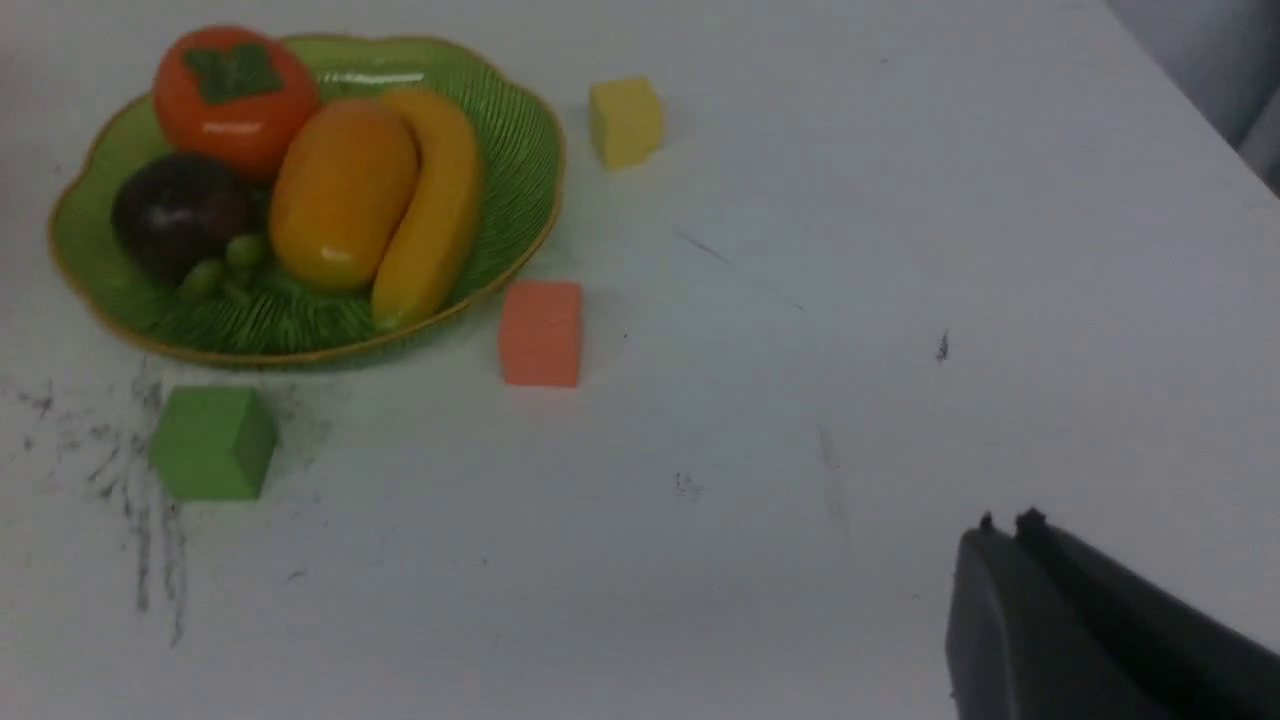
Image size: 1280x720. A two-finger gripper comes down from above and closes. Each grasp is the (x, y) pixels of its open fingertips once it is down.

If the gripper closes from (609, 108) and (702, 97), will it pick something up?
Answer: No

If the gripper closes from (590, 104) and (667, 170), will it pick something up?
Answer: Yes

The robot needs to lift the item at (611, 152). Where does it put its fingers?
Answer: [[577, 146], [672, 127]]

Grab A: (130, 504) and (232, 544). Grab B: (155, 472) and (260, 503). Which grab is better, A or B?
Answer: B

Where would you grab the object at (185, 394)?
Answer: [[134, 432], [303, 495]]

